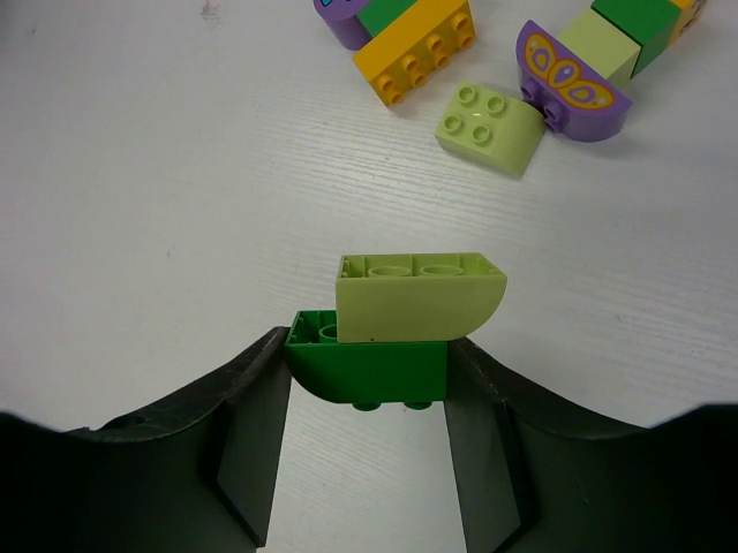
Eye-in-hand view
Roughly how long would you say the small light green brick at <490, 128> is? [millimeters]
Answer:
50 millimeters.
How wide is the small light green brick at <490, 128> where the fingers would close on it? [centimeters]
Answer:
3.5 centimeters.
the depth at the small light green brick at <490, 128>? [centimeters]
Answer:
22.6 centimeters.
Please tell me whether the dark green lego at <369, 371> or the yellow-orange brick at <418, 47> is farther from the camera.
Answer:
The yellow-orange brick.
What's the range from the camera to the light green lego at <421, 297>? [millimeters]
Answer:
126 millimeters.
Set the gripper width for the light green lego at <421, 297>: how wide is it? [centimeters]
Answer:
4.7 centimeters.
